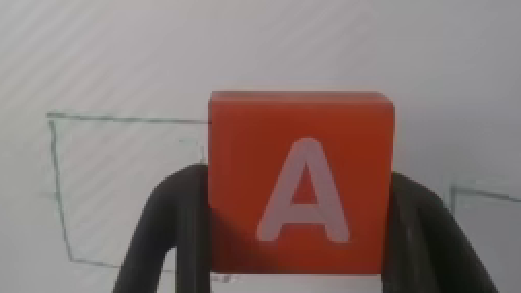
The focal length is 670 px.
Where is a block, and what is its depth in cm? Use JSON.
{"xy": [297, 143], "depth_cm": 11.2}
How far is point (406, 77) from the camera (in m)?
0.19
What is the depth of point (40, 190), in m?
0.21
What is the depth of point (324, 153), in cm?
11.2
